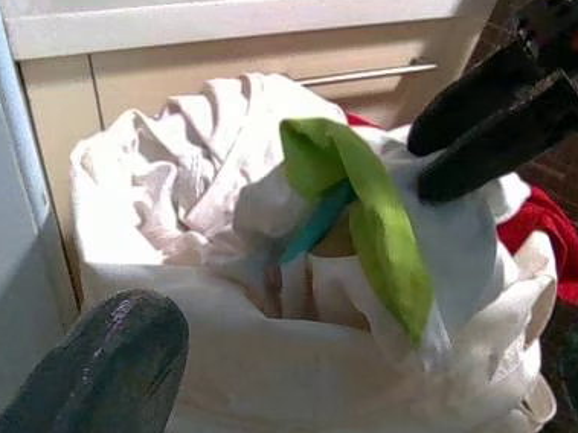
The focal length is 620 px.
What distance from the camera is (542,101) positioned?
0.25m

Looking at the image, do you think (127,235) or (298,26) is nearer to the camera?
(127,235)

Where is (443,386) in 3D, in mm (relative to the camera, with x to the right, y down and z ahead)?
(89, 98, 348)

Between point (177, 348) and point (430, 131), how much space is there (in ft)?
0.79

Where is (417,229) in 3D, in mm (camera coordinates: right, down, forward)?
(62, 7, 300)

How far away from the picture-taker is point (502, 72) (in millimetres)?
283

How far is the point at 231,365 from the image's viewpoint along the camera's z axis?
33.3 cm

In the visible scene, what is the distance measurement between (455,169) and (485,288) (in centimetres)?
7.3

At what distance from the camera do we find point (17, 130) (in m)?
0.39

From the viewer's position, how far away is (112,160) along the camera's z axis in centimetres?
46.5

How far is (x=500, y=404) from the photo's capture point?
1.255ft

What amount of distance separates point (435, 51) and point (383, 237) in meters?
0.55

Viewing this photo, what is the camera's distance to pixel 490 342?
14.01 inches

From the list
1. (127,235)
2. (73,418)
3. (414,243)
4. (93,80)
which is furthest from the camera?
(93,80)

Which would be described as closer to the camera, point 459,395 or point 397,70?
point 459,395

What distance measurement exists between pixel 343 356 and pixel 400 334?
5.1 centimetres

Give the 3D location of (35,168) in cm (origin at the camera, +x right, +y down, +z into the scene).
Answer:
(-16.2, -3.0, 41.0)

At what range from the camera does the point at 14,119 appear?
381 millimetres

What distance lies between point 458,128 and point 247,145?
8.61 inches

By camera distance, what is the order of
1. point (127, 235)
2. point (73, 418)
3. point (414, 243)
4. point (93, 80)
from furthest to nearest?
point (93, 80), point (127, 235), point (414, 243), point (73, 418)

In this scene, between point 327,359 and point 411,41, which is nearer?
point 327,359

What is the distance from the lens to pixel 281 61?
69.4 centimetres

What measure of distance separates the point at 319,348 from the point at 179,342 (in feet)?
0.74
